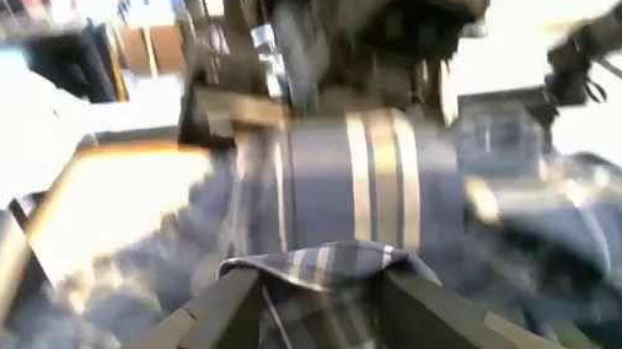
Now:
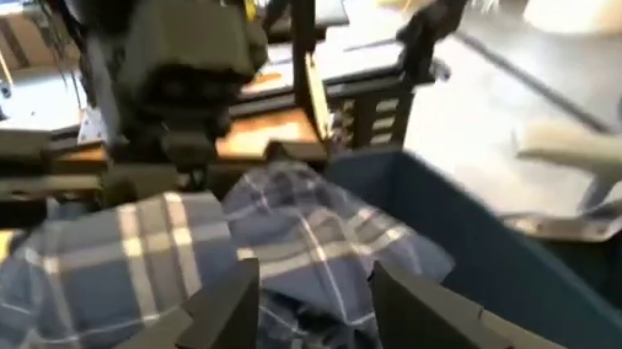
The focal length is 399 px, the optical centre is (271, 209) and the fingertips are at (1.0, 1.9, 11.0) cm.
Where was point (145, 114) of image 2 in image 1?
[353, 57]
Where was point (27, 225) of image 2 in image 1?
[221, 147]
